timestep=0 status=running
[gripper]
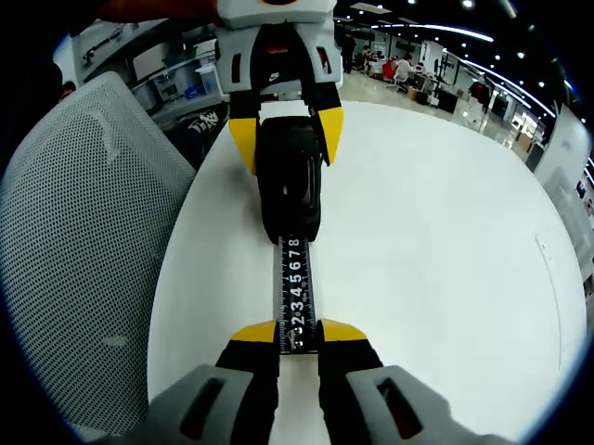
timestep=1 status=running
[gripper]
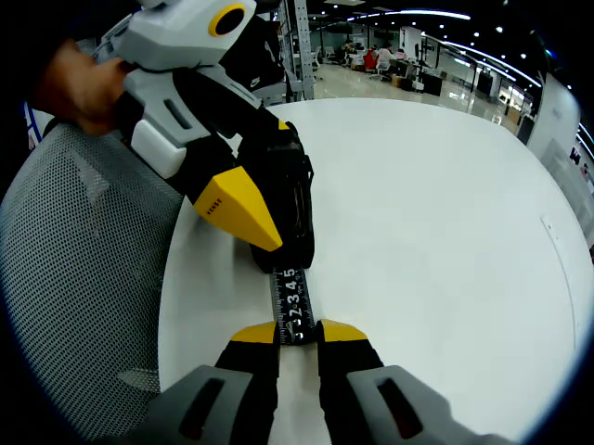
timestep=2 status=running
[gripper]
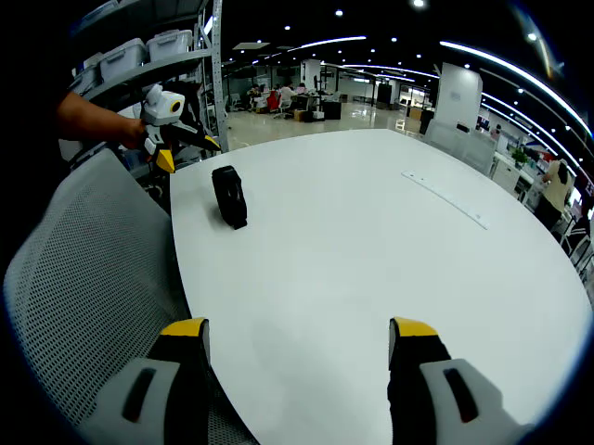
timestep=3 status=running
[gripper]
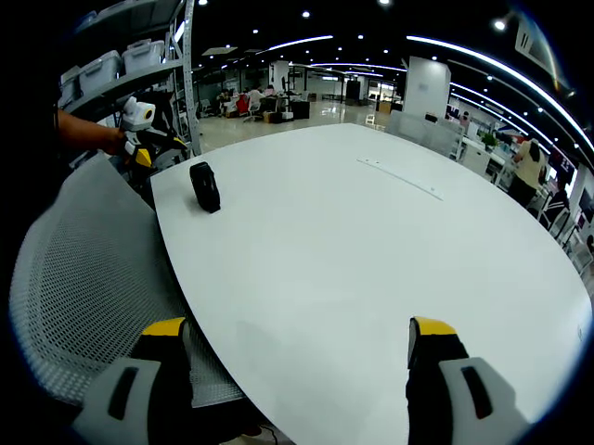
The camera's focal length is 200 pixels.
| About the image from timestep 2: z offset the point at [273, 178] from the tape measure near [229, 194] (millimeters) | 150 |
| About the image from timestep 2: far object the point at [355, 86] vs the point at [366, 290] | point at [355, 86] |
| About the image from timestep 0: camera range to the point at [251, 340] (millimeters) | 79 |
